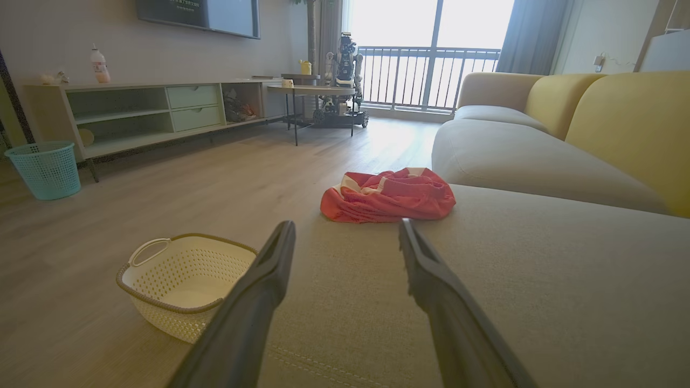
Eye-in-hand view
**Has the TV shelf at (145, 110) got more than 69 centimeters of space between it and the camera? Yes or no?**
Yes.

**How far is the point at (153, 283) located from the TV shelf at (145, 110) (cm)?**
My estimate is 151.8 centimeters.

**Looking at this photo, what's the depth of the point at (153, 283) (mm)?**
Somewhere near 703 millimeters.

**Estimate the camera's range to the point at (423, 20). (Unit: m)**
Depth: 3.651 meters.

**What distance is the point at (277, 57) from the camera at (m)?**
Depth: 3.140 meters.

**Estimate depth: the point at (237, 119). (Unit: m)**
Looks like 2.394 meters.

